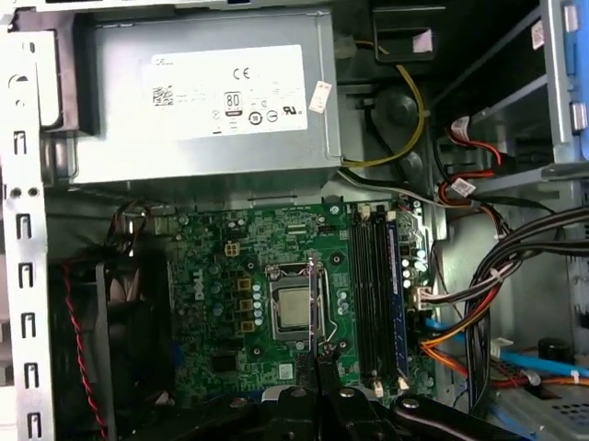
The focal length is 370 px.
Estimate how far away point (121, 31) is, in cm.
17.7
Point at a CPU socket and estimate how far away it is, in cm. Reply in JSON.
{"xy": [296, 309], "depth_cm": 31.2}
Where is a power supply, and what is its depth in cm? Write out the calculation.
Pixel: (202, 102)
Opposite edges: (100, 112), (336, 100)
Size in the image = √((336 − 100)² + (112 − 100)²) = 236 px
Real size ≈ 11.5 cm
Depth = focal length × real size / size in the image = 370 × 11.5 / 236 = 18.0 cm
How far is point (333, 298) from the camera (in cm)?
31.9
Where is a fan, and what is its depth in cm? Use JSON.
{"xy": [120, 322], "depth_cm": 20.2}
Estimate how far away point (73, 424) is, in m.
0.173
